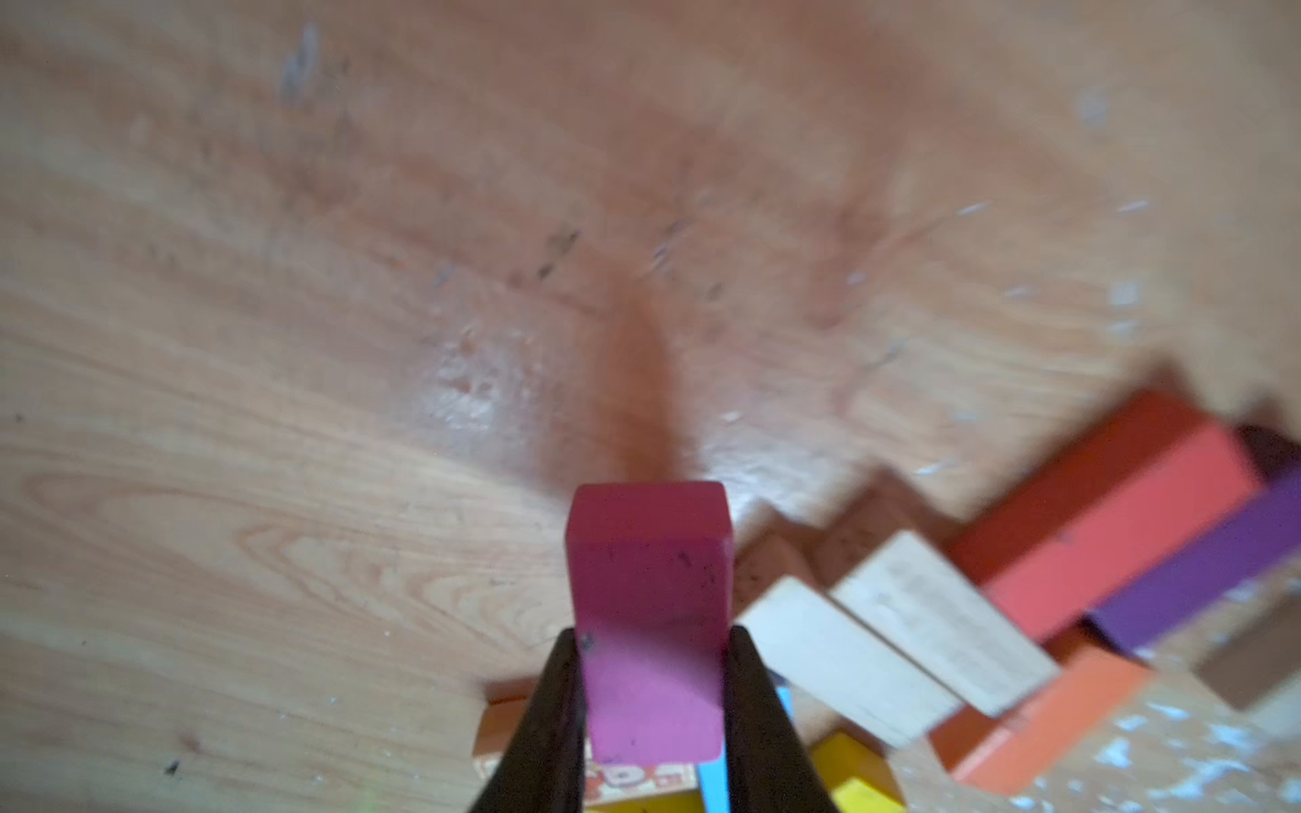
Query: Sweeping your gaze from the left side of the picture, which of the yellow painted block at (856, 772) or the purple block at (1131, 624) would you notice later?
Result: the purple block
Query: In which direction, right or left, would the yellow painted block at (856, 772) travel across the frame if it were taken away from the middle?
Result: right
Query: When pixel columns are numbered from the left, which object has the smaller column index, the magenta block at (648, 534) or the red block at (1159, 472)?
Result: the magenta block
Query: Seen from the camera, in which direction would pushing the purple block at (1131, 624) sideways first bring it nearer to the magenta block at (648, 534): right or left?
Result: left
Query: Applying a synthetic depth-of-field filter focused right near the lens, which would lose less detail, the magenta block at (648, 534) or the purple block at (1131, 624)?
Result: the magenta block
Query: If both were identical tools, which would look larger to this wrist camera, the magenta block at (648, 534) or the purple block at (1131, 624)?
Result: the magenta block
